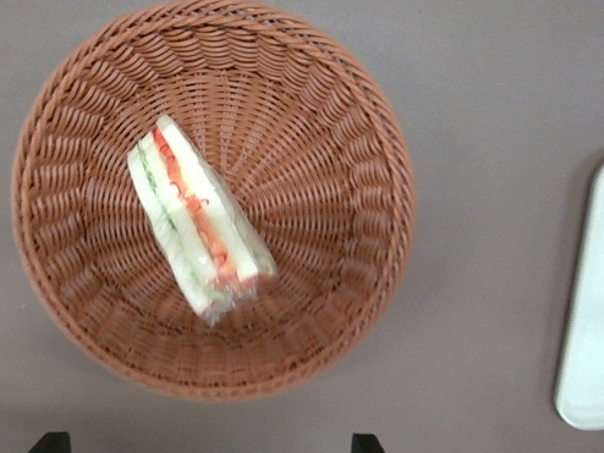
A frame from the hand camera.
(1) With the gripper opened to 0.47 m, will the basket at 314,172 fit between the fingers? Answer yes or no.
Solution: yes
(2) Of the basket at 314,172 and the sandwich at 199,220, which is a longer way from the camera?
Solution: basket
